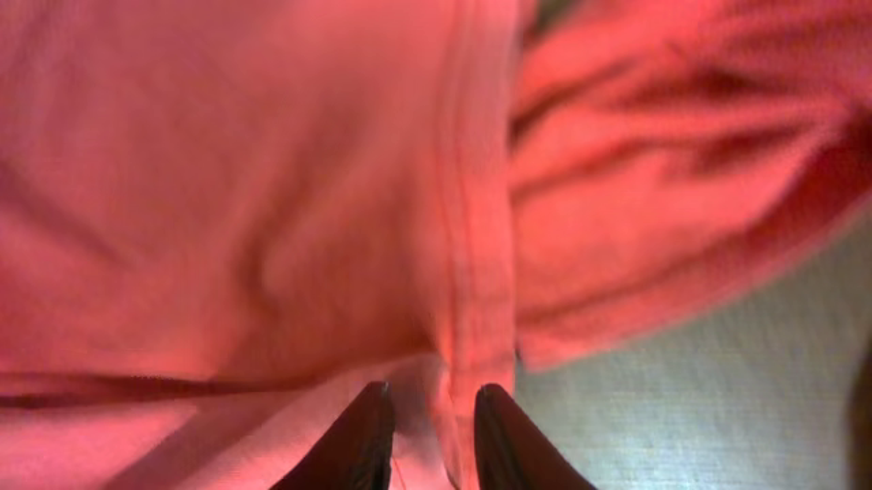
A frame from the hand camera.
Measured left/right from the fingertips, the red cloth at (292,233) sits 4.4 centimeters to the left.
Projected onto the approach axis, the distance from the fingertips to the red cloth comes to 5.6 centimeters.
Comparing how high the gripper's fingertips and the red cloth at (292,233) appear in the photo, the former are lower.
